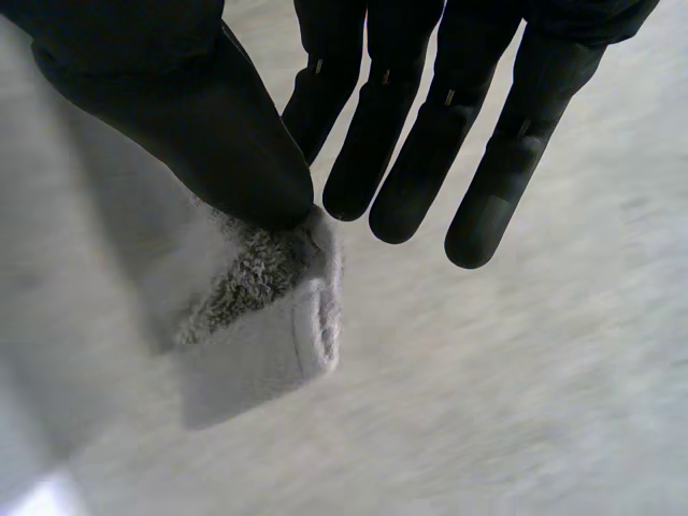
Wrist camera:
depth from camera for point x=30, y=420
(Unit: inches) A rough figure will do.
Looks like 19 inches.
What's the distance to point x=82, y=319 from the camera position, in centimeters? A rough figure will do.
Somewhere near 50 centimeters.
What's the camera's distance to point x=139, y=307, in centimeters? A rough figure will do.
About 51 centimeters from the camera.
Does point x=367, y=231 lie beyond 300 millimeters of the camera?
Yes
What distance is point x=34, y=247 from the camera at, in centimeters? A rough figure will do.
It's 49 centimeters away.
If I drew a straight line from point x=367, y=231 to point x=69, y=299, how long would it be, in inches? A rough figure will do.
My estimate is 15 inches.
